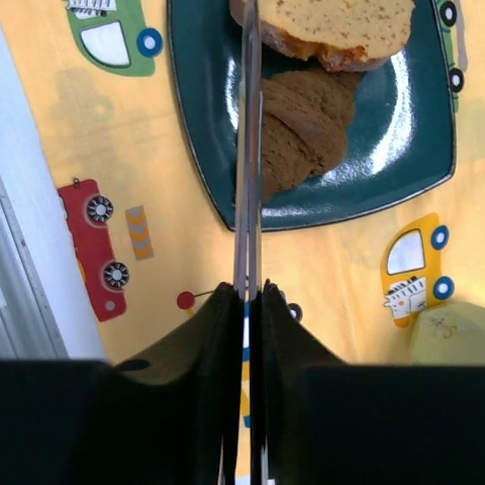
the tan slice offset left or right of the fingertips: Right: 53 mm
the tan slice depth (from camera): 225 mm
the teal square plate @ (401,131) distance to camera: 276 mm
the teal square plate sideways correction: Right: 100 mm
